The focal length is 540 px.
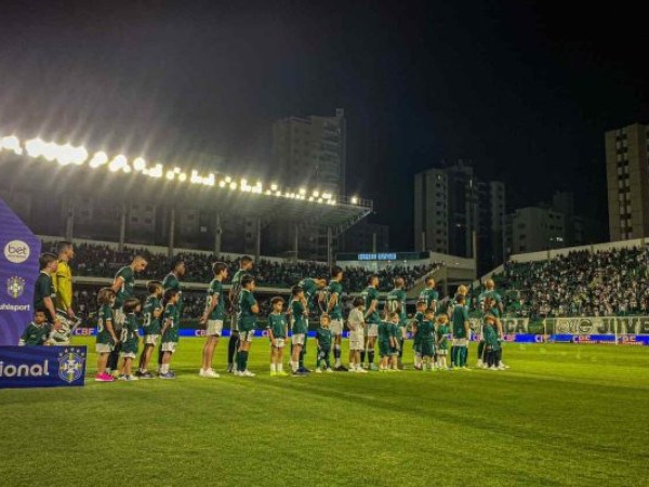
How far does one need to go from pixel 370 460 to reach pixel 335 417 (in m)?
2.16

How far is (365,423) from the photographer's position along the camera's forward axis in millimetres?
6427

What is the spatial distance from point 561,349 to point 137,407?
25.0 meters

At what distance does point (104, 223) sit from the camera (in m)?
76.0

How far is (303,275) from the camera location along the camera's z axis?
59.0 m

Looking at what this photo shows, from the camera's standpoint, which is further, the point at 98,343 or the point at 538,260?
the point at 538,260

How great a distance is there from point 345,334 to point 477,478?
4293 centimetres

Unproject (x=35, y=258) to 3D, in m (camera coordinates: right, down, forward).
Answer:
(-6.96, 0.35, 12.96)

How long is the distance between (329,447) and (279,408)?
2.41m

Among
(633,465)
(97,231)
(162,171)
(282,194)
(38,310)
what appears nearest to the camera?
(633,465)

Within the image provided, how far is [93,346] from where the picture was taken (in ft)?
78.3

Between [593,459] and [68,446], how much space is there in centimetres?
487

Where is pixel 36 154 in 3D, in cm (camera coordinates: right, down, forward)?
(-1854, -574, 3466)

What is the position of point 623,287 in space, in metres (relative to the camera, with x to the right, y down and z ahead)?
(21.36, 3.13, 38.63)

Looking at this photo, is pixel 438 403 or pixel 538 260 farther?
pixel 538 260

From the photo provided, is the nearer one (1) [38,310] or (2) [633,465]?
(2) [633,465]

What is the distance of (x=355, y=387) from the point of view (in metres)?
9.99

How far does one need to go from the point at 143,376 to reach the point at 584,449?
28.5ft

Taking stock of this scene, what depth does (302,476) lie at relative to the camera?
4.21 metres

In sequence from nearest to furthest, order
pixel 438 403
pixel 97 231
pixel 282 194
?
pixel 438 403 < pixel 282 194 < pixel 97 231

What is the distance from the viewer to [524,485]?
4.08 metres

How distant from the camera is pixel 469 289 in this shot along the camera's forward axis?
57297 mm

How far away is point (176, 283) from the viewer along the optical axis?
1209 centimetres
